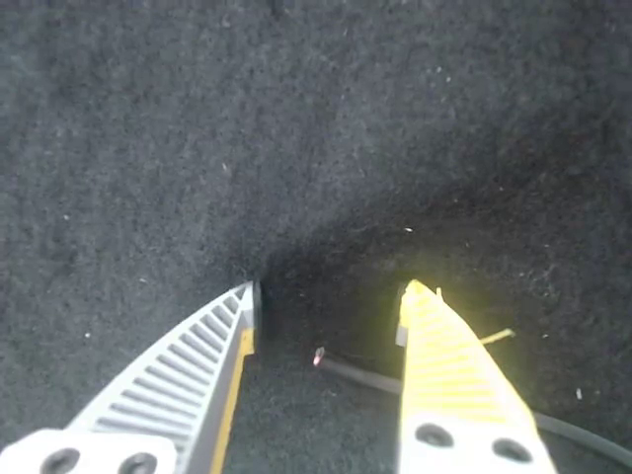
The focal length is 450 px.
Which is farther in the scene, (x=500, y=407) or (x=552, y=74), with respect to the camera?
(x=552, y=74)

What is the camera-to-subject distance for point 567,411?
13.0 cm

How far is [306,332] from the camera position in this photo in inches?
4.80

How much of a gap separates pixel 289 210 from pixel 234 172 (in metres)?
0.017

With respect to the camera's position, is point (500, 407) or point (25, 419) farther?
point (25, 419)

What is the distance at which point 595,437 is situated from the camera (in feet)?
0.428

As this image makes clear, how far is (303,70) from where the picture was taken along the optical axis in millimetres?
107

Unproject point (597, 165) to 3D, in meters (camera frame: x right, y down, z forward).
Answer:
(0.073, -0.016, 0.112)

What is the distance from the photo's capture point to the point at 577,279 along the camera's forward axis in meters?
0.119

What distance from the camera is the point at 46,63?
0.355 feet

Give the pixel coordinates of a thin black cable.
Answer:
(359, 376)

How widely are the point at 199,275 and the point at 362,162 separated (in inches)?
2.02

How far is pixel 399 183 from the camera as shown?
0.113m

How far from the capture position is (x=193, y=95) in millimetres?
109

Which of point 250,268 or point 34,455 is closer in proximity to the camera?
point 34,455

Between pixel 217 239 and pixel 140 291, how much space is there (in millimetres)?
25

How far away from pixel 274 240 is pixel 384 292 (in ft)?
0.107

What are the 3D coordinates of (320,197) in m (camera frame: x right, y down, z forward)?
(0.004, -0.009, 0.114)
